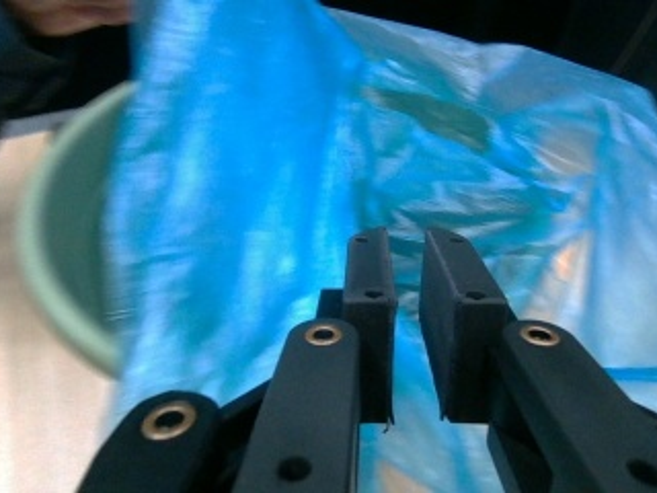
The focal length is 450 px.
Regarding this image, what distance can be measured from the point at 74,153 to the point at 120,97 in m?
0.04

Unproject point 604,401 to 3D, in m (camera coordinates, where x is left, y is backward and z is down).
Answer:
(-0.034, -0.052, 0.019)

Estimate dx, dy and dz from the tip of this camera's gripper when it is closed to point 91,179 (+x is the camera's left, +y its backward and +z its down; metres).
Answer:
(0.127, -0.103, -0.037)

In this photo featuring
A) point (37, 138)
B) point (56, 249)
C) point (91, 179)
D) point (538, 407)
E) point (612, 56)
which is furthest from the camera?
point (612, 56)

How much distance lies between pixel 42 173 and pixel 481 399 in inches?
7.48

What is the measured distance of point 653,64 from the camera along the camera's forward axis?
1299mm

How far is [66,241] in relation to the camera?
18.5cm

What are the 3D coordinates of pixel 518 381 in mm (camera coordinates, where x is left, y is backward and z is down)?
(-27, -61, 19)

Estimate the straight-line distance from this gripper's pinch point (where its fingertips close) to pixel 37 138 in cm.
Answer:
56.6

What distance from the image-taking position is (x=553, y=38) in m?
1.44

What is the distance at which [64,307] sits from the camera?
0.477 ft

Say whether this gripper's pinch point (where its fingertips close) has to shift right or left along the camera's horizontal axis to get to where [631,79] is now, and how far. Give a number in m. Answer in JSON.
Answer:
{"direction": "right", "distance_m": 0.922}

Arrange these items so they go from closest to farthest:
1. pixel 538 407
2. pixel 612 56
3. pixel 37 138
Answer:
pixel 538 407 < pixel 37 138 < pixel 612 56

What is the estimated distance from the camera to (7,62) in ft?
0.94

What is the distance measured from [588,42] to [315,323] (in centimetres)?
165.4

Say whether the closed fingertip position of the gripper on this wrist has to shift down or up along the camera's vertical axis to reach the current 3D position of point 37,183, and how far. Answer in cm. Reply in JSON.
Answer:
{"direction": "up", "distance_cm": 3.1}

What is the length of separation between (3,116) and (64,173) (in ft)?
0.56

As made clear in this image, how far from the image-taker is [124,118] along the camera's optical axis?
0.753 feet

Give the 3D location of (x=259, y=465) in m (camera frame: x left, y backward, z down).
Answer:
(0.007, -0.047, 0.023)

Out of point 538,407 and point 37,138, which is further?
point 37,138

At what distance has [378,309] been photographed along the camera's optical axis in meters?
0.08

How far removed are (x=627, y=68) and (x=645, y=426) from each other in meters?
1.61

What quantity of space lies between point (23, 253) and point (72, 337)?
43 mm

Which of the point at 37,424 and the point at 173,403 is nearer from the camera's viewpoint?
the point at 173,403

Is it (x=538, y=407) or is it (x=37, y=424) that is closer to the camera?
(x=538, y=407)

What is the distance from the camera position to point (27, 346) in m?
0.36

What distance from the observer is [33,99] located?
32.5 cm
